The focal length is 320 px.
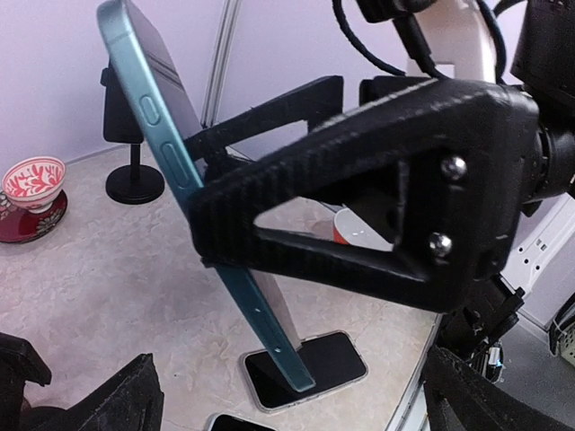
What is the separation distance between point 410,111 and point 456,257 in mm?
40

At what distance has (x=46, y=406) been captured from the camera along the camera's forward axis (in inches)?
8.07

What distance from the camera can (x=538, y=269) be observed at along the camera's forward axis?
12.01 inches

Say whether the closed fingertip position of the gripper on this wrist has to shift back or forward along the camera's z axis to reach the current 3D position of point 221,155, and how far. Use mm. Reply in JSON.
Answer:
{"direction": "forward", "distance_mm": 44}

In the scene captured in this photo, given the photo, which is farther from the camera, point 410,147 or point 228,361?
point 228,361

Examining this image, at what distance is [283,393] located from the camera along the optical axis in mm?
313

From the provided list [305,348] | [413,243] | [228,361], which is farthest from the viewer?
[305,348]

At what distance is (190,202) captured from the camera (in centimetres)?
7.0

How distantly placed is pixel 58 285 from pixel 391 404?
1.495 ft

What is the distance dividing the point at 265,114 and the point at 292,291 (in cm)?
35.0

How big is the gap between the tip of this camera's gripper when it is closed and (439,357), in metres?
0.05

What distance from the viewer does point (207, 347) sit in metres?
0.34

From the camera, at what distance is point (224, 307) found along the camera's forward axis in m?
0.40

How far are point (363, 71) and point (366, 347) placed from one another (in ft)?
1.65

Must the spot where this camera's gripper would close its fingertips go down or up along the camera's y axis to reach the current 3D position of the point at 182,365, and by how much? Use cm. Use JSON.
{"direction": "down", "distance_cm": 11.7}

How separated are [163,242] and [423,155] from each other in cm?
44.4

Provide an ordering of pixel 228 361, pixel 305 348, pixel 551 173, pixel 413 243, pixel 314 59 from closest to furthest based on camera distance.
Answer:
pixel 413 243 < pixel 551 173 < pixel 228 361 < pixel 305 348 < pixel 314 59

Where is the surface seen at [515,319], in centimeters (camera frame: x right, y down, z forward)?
(30.0, 13.6, 33.0)

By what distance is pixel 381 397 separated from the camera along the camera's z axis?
0.34 metres

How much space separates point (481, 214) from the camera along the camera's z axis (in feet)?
0.23

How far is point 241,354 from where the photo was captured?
34.9 cm

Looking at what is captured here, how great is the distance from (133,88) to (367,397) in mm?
397

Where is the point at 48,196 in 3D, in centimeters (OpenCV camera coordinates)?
(-35.7, -3.0, 37.9)

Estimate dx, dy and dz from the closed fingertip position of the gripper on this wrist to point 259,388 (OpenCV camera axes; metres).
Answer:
(-0.033, 0.137, 0.217)

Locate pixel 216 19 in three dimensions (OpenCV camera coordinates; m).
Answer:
(-0.178, -0.489, 0.672)

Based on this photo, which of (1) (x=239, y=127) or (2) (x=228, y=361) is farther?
(2) (x=228, y=361)
